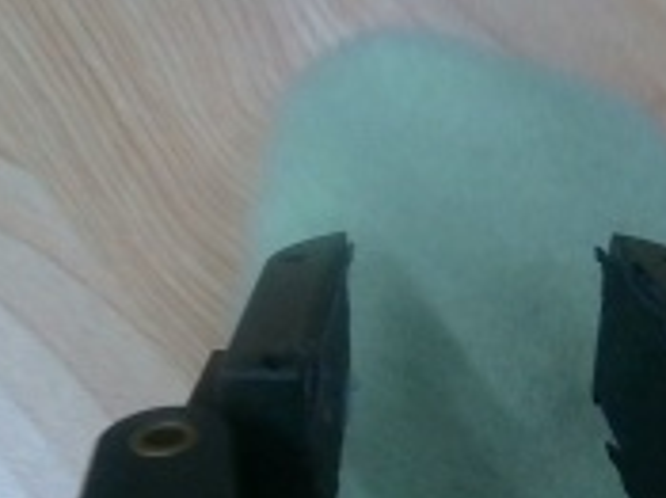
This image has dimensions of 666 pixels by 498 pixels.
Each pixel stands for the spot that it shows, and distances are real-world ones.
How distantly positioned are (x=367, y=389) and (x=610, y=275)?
0.162ft

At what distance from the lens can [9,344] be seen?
13.9 cm

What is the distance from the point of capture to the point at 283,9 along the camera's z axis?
0.515 feet

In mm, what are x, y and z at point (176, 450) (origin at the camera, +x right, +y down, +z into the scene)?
(-13, 17, 70)

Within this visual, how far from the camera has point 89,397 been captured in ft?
0.442

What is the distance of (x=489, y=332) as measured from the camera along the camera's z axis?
0.438 feet

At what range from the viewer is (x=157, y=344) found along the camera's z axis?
137mm

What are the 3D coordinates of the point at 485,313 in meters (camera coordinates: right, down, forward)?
(0.025, 0.011, 0.135)

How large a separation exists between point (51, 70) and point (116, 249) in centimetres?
3.8

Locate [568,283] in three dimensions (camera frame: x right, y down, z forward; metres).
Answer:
(0.039, 0.006, 0.135)

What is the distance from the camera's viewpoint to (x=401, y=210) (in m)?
0.141

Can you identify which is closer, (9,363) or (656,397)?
(656,397)

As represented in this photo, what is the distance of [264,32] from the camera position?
15.6cm

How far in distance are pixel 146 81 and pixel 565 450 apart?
0.319 ft

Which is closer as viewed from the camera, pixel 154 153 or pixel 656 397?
pixel 656 397

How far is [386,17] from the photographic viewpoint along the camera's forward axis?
6.12 inches

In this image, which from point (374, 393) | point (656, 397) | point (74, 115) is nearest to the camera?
point (656, 397)

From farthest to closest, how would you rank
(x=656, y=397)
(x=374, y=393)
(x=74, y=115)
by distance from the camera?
1. (x=74, y=115)
2. (x=374, y=393)
3. (x=656, y=397)

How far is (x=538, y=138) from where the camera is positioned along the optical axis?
144 mm

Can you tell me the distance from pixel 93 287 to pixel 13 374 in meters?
0.019

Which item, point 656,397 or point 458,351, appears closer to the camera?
point 656,397

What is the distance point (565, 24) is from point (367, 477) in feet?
0.294
